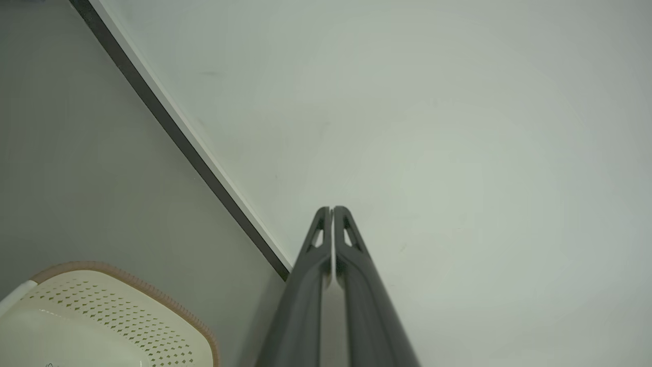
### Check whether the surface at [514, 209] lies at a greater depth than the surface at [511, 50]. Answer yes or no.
yes

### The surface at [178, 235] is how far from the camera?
roughly 57.6cm

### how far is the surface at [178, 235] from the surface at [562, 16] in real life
roughly 88.9cm

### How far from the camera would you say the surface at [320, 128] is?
roughly 58.4cm

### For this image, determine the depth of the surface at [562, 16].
roughly 41.4cm

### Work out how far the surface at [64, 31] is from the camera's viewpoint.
roughly 45.8cm

